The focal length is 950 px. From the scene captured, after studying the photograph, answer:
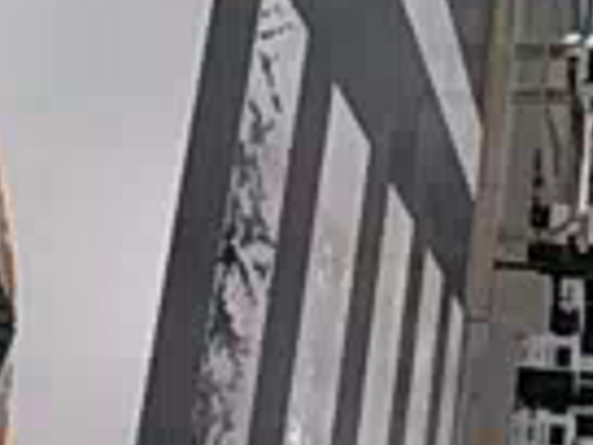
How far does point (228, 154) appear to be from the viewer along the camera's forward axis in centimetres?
263.2

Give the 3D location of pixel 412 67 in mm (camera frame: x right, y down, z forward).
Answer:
(564, -746, 4742)

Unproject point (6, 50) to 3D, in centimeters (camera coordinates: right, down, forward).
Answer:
(-14.8, -8.7, 49.5)

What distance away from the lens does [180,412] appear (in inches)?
93.67

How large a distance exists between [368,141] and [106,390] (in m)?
3.483

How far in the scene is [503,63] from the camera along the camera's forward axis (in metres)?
6.985

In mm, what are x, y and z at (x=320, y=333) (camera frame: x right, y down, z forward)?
(86, 411, 3441)

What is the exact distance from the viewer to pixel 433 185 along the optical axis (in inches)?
209.78

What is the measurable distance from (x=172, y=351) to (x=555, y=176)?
863.0cm

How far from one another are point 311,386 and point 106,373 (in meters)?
2.844

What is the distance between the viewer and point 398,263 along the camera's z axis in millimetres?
4618

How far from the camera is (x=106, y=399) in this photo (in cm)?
58.7

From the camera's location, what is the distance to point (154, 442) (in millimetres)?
2244

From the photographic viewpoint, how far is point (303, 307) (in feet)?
10.676

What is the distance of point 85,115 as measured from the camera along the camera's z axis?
1.845 ft
